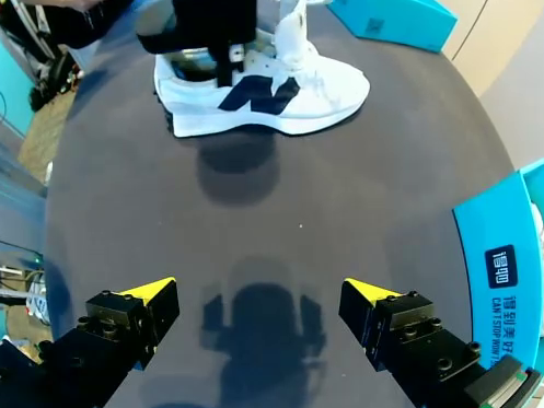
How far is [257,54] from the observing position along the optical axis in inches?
8.67

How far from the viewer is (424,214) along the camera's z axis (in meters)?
0.269

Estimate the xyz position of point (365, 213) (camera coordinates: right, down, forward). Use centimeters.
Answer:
(11.4, 1.2, 26.6)

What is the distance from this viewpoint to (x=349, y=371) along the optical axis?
20.7 centimetres

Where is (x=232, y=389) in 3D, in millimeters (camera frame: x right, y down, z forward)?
(-41, 213, 196)

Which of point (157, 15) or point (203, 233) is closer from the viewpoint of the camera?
point (157, 15)

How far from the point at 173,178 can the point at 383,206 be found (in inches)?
10.60

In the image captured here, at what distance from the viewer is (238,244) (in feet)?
0.820

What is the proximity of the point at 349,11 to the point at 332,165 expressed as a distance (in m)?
0.411

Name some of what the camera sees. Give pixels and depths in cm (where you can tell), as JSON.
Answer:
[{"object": "shoe", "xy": [300, 98], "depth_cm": 26.2}, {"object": "dark side logo", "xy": [256, 94], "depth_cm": 24.9}, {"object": "tongue", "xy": [291, 22]}]

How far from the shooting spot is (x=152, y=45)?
0.149m

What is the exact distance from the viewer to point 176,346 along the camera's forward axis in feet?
0.687

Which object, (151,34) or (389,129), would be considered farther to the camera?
(389,129)

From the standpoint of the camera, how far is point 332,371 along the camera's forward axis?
0.207m

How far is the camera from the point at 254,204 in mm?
265

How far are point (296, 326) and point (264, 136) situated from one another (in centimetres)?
23.6

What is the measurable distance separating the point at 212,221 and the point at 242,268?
0.063 metres

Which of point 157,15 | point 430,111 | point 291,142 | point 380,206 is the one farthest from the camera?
point 430,111
